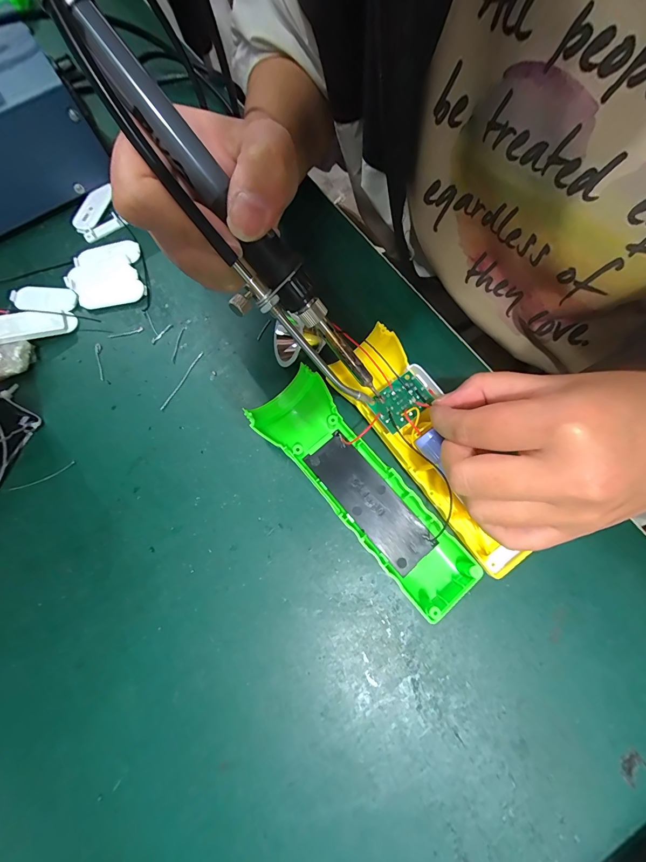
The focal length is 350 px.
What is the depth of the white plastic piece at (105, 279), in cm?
26.9
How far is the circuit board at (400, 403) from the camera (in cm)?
21.0
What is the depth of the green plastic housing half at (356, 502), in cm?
21.4
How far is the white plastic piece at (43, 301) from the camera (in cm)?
26.4
